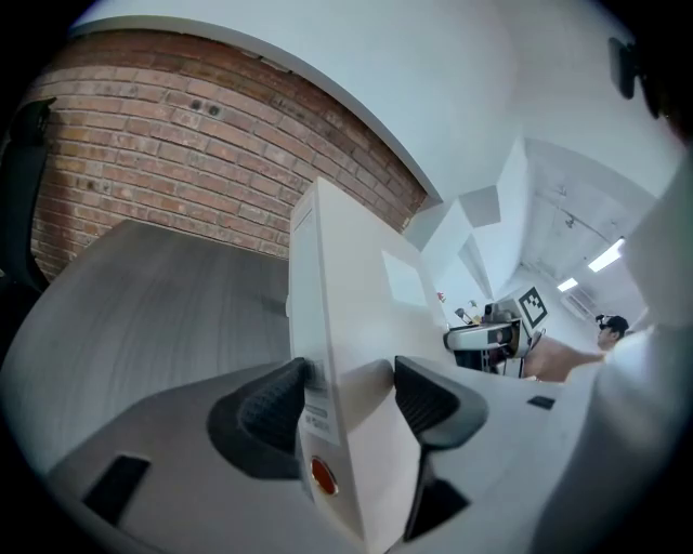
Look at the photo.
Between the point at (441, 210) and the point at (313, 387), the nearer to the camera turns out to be the point at (313, 387).
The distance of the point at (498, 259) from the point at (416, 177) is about 2074 mm.
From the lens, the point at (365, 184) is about 688 mm away.
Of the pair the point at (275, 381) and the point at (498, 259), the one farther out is the point at (498, 259).
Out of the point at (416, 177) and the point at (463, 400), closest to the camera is the point at (463, 400).
